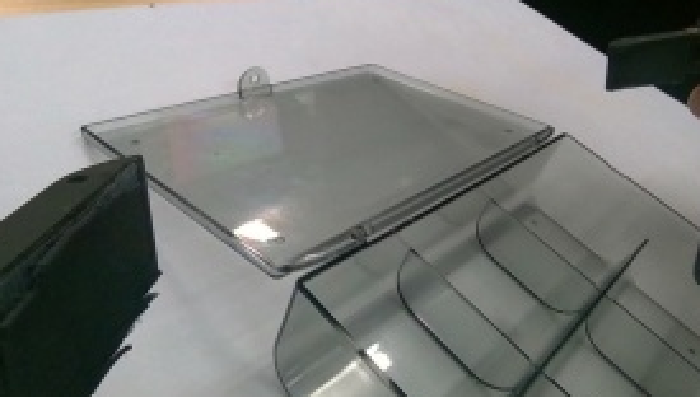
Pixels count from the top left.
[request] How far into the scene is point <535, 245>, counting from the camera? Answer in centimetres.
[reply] It's roughly 26.6 cm from the lens.
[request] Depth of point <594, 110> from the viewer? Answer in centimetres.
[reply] Approximately 41.4 cm.
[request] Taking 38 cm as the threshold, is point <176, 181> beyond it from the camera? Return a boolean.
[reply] false
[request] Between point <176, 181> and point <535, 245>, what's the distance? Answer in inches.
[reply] Roughly 6.6 in.
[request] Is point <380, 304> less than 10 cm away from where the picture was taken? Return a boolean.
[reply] false
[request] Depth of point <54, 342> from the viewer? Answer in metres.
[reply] Somewhere near 0.066 m.
